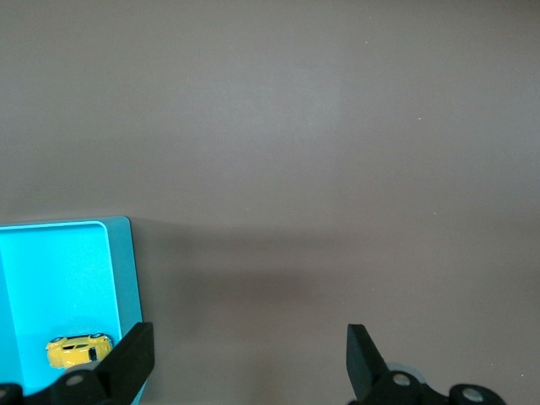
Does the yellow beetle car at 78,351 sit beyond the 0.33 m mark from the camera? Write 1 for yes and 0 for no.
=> 1
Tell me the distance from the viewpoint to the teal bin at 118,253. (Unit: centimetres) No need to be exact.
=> ~50 cm
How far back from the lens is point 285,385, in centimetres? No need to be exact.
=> ~61 cm
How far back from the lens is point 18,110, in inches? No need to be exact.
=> ~21 in
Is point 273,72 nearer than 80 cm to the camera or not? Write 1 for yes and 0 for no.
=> 1
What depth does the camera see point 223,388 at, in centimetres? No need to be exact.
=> ~60 cm
